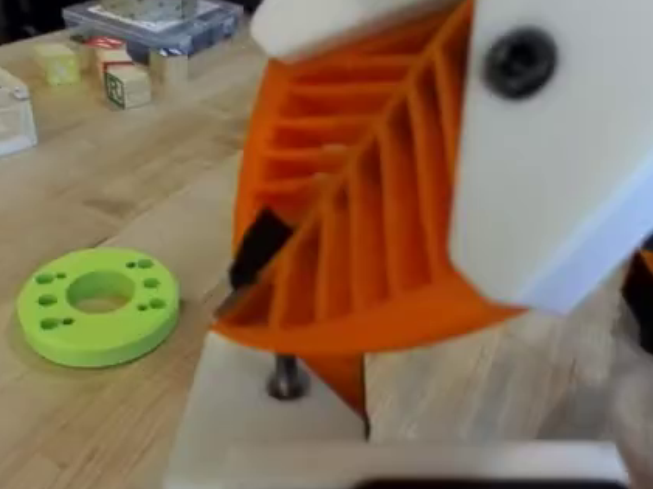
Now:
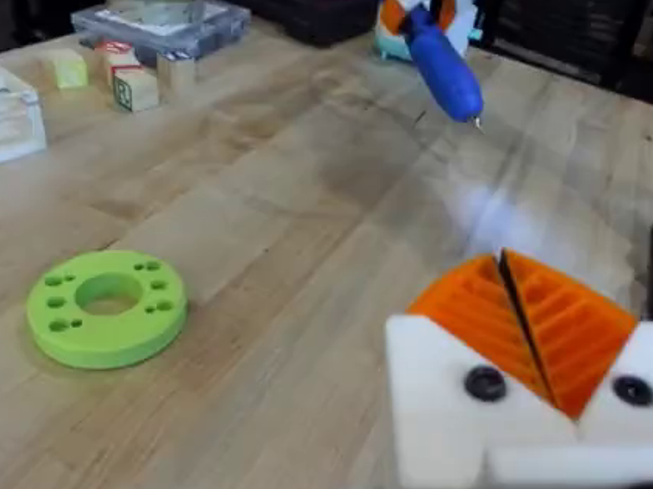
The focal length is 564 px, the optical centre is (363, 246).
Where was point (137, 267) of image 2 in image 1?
[129, 265]
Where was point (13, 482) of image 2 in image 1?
[3, 481]
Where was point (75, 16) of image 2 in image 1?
[66, 11]
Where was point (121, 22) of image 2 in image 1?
[113, 18]
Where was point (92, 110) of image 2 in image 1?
[83, 107]
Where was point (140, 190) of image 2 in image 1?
[132, 187]
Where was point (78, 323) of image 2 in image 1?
[69, 321]
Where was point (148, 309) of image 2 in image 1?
[140, 307]
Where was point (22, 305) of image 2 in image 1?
[13, 302]
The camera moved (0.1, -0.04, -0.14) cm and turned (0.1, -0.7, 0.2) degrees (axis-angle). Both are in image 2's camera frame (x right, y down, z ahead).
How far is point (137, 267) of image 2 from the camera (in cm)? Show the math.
Same point in image 1: (129, 265)
Lens distortion: small
Corrected for the turn = (129, 265) rotated by (-0.1, 0.7, -0.2) degrees = (137, 267)
Disparity in x = 137 − 137 = 0 px, too small to triangulate
Estimated depth ≈ 36.6 cm
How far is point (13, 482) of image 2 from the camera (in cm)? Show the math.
Same point in image 1: (3, 481)
Lens distortion: small
Corrected for the turn = (3, 481) rotated by (-0.1, 0.7, -0.2) degrees = (13, 482)
Disparity in x = 13 − 13 = 0 px, too small to triangulate
Estimated depth ≈ 26.6 cm
